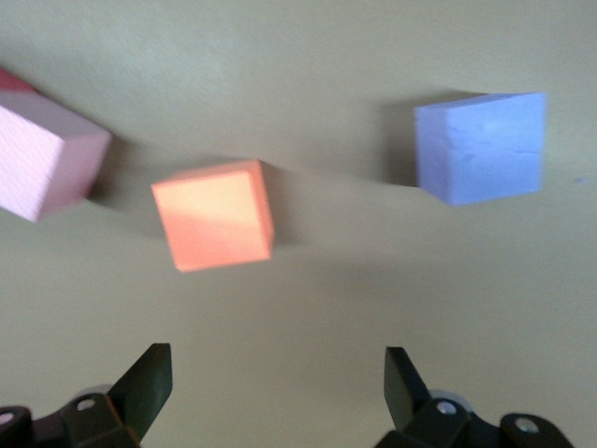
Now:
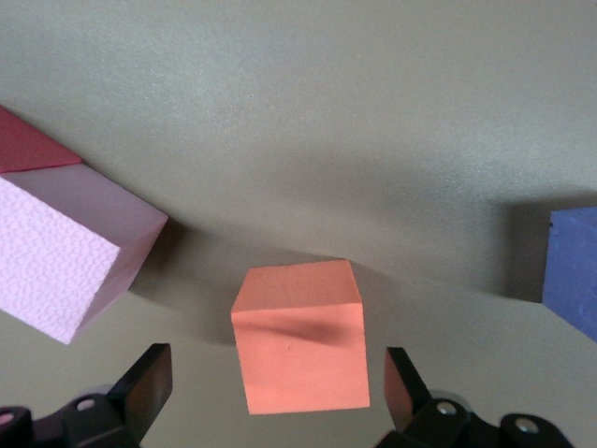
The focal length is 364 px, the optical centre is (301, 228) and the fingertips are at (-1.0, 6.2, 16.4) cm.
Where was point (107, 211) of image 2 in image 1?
[55, 120]
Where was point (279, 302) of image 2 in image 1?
[191, 178]
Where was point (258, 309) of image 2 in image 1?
[175, 184]
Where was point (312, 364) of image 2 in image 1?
[219, 224]
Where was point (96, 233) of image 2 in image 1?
[44, 129]
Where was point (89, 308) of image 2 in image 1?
[46, 191]
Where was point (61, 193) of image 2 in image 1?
[15, 103]
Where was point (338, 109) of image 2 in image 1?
[234, 33]
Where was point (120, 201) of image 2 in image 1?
[67, 117]
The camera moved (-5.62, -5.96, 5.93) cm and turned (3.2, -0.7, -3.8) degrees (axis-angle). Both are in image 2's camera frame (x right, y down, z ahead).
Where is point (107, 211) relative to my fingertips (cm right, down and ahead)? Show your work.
Match in image 1: (55, 120)
Lens distortion: small
With the camera's turn undone = (55, 120) rotated by (-3.2, 0.7, 3.8) degrees = (72, 127)
Shift in y = 127 − 211 = -84 px
Pixels from centre = 127 − 228 = -101 px
Depth = (focal length × move down − pixels from centre × move ahead) / shift = (364 × (-5.96) − (-101) × 5.93) / (-84) = (-2169.44 − (-598.93)) / (-84) = -1570.51 / (-84) = 18.7 cm
Right of the camera = (x − centre x) × depth / focal length = (107 − 301) × 18.7 / 364 = -10.0 cm
Down from the camera = (y − centre y) × depth / focal length = (211 − 228) × 18.7 / 364 = -0.9 cm
Offset = (right, down, depth) − fingertips = (-10.0, -0.9, 18.7) − (-1.0, 6.2, 16.4) = (-9.0, -7.1, 2.3) cm
Between the fingers? no
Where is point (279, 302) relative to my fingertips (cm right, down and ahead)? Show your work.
Match in image 1: (191, 178)
Lens distortion: small
With the camera's turn undone = (191, 178) rotated by (-3.2, 0.7, 3.8) degrees = (199, 192)
Shift in y = 192 − 302 = -110 px
Pixels from centre = 192 − 228 = -36 px
Depth = (focal length × move down − pixels from centre × move ahead) / shift = (364 × (-5.96) − (-36) × 5.93) / (-110) = (-2169.44 − (-213.48)) / (-110) = -1955.96 / (-110) = 17.8 cm
Right of the camera = (x − centre x) × depth / focal length = (279 − 301) × 17.8 / 364 = -1.1 cm
Down from the camera = (y − centre y) × depth / focal length = (302 − 228) × 17.8 / 364 = 3.6 cm
Offset = (right, down, depth) − fingertips = (-1.1, 3.6, 17.8) − (-1.0, 6.2, 16.4) = (-0.1, -2.6, 1.4) cm
Between the fingers? no
